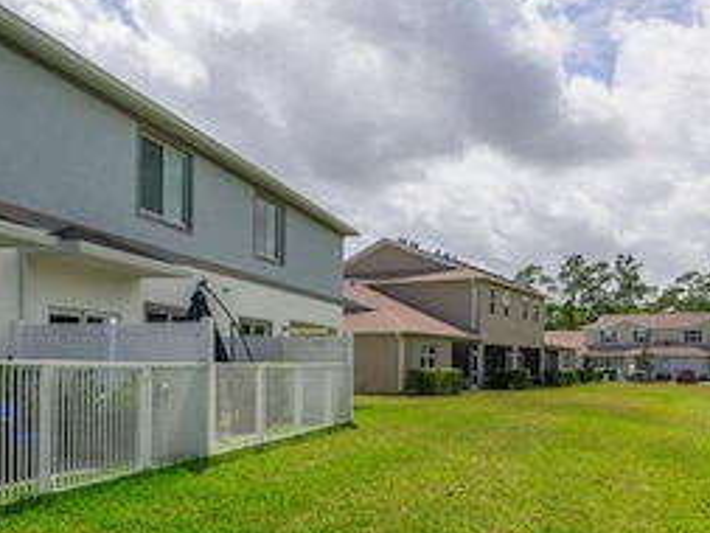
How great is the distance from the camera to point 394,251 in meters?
42.0

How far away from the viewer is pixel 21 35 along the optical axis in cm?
1152

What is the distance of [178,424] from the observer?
10.1m

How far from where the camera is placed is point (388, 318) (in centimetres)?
3208

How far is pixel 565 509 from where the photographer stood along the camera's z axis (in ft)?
26.5

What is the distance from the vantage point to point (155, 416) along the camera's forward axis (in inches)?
379

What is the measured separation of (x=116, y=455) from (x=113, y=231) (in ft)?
19.7

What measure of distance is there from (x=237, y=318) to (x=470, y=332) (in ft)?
67.4

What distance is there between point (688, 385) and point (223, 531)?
2264 inches

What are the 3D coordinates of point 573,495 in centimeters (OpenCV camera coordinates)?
(268, 284, 893)

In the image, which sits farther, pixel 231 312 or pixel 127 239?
pixel 231 312

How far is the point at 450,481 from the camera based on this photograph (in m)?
9.23

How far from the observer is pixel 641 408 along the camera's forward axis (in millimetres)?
27678

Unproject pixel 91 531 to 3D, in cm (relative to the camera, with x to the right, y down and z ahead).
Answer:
(-223, 226, 610)

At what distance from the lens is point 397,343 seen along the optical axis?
31555mm

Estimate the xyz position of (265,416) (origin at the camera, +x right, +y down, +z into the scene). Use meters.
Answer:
(-1.49, 2.55, 12.22)

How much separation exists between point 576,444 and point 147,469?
27.7 feet

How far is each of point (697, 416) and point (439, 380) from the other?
388 inches

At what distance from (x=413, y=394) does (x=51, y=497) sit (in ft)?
78.6
